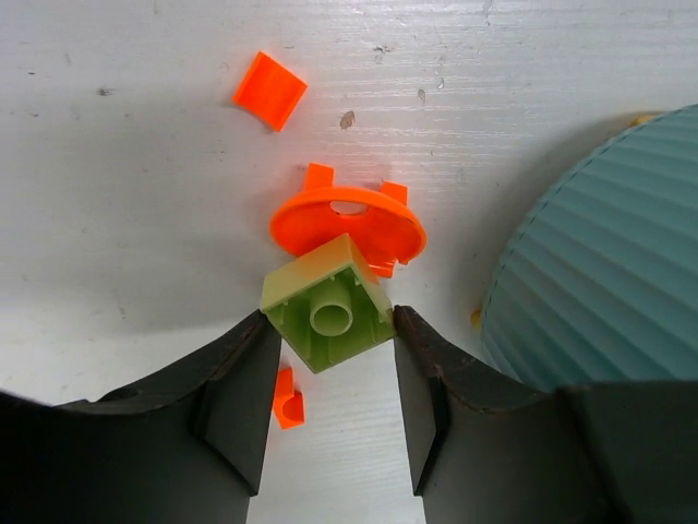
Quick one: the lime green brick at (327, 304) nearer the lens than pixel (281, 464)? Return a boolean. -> true
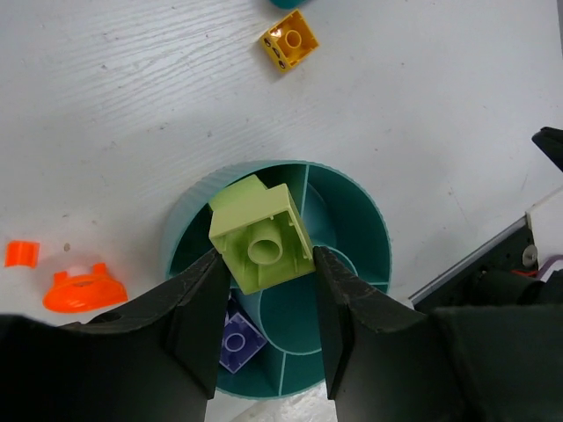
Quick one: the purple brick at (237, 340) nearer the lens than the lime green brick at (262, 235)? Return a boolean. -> false
